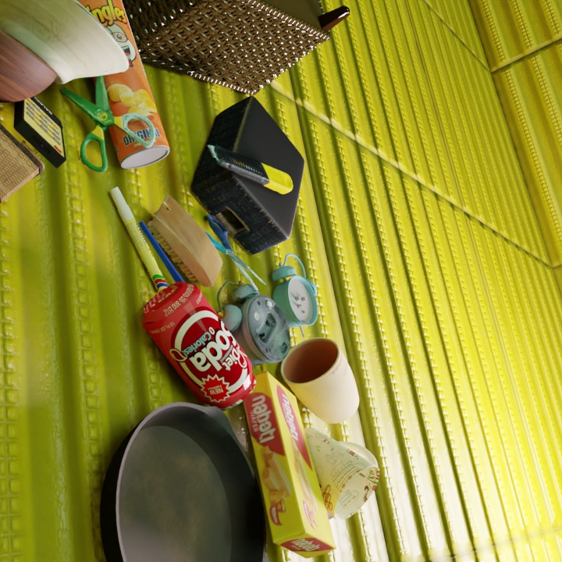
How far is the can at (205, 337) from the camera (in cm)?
80.5
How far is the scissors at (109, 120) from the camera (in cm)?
81.7
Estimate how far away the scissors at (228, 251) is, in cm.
94.3
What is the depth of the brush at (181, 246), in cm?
87.5
